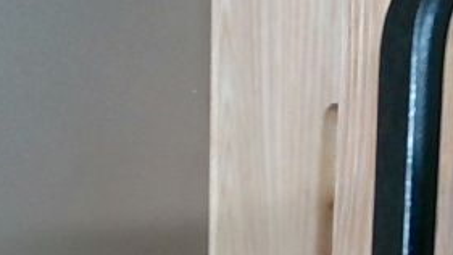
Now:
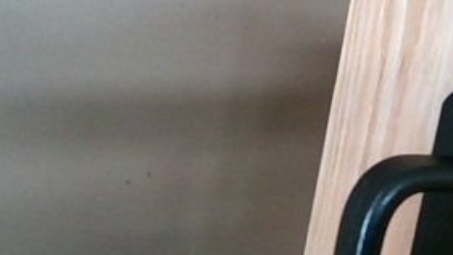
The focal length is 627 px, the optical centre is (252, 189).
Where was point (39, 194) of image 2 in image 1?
out of view
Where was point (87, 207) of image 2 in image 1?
out of view
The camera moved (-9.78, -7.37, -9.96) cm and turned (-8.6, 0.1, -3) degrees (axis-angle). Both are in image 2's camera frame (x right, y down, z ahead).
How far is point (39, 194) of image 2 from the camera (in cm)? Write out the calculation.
Same point in image 1: out of view, so can't triangulate
Depth ≈ 37.8 cm
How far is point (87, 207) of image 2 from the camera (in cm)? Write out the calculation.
Same point in image 1: out of view, so can't triangulate
Depth ≈ 39.1 cm
